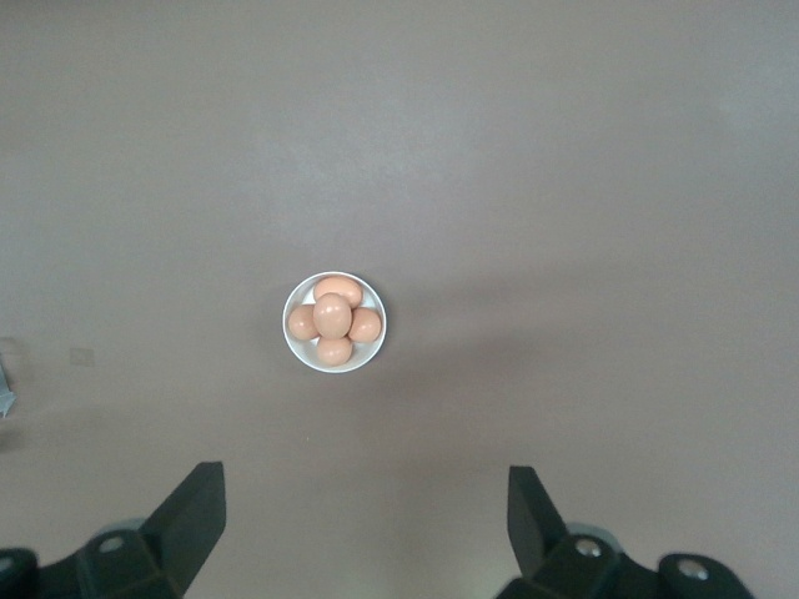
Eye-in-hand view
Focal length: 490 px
In gripper-forward terms, how far away is the white bowl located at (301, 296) from the tips?
a: 138.2 cm b: 76.5 cm c: 42.4 cm d: 249.6 cm
-> c
You're looking through the wrist camera. How would you move to aim straight at the white bowl?
a: left by 10.7 cm, up by 1.7 cm b: right by 10.7 cm, up by 1.7 cm
-> a
what's the side-to-side gap from the fingers to the orange-brown egg located at (367, 325)
a: left by 2.6 cm b: right by 2.6 cm
-> a
By how much should the gripper move forward to bring its tips level with the orange-brown egg located at (367, 325)?
a: 78.1 cm b: 39.4 cm
-> b
